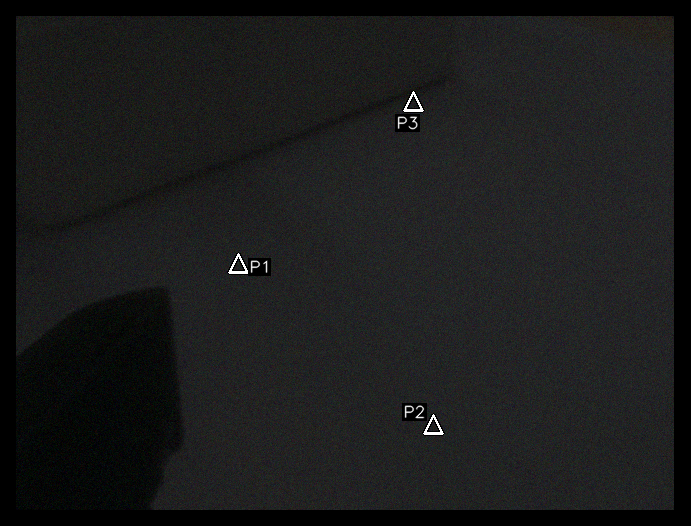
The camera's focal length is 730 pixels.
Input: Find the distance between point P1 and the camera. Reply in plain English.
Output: Approximately 0.329 m.
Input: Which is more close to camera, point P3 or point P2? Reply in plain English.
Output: The closer one is point P2.
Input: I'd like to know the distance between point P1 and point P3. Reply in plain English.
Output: Roughly 0.164 m in a straight line.
